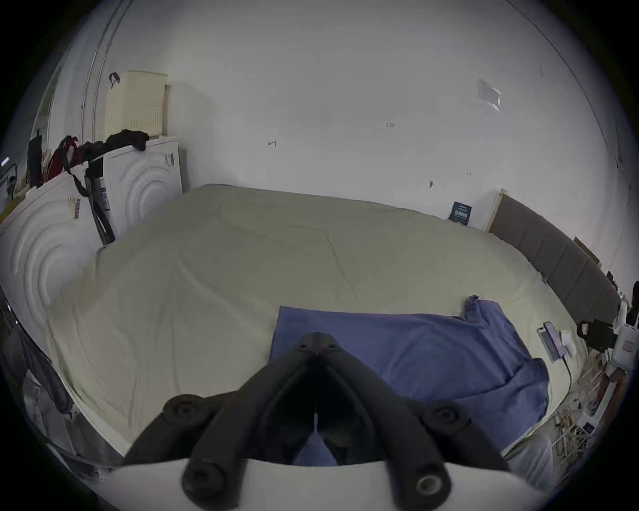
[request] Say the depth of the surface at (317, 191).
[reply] 1073 millimetres
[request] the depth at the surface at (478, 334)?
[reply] 299 millimetres
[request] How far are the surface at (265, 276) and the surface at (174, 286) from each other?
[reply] 216 millimetres
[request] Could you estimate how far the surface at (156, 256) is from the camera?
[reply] 399 millimetres
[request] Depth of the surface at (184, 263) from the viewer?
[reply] 399 millimetres
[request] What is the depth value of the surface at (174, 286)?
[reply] 335 millimetres
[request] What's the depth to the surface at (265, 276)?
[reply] 404 millimetres
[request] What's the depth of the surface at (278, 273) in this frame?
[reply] 417 millimetres
